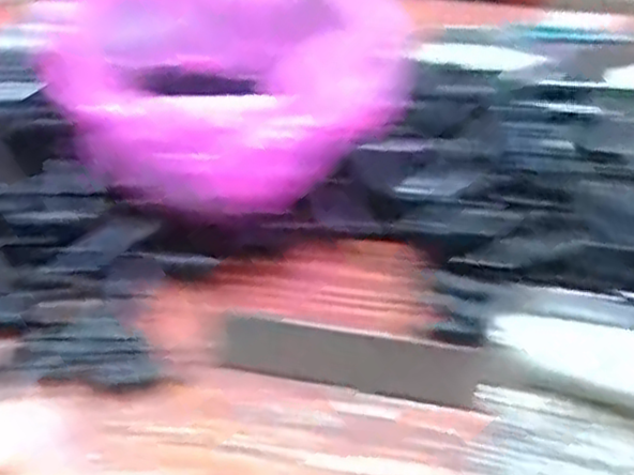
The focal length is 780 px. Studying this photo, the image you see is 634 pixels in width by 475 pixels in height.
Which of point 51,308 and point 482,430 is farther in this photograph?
point 51,308

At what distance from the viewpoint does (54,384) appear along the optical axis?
1.587 feet

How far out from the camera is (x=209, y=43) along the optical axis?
715mm

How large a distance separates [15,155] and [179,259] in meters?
0.144

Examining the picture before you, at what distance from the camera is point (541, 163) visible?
59.5cm

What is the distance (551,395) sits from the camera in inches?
18.49

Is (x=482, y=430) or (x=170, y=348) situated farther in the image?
(x=170, y=348)

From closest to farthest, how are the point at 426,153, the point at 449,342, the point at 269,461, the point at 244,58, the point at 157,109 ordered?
1. the point at 269,461
2. the point at 449,342
3. the point at 157,109
4. the point at 426,153
5. the point at 244,58

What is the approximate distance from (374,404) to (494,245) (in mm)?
159

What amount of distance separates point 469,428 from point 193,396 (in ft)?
0.557

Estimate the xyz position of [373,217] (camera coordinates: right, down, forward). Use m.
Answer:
(0.044, -0.015, 0.604)

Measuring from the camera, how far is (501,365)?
48.4cm

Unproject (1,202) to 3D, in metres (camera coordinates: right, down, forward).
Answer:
(-0.224, -0.025, 0.553)

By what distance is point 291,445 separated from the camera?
0.455m

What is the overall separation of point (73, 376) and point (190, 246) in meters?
0.130

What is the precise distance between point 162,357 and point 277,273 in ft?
0.371

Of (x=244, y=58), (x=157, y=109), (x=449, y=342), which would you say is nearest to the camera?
(x=449, y=342)

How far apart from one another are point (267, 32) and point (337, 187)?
0.168 m

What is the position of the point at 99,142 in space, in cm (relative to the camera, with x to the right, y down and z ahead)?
(-15.8, -6.9, 56.4)

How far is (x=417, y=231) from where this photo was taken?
588 millimetres

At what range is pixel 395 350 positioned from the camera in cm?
49.9

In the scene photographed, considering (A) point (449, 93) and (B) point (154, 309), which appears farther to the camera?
(A) point (449, 93)

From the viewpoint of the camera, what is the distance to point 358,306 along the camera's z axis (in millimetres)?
550
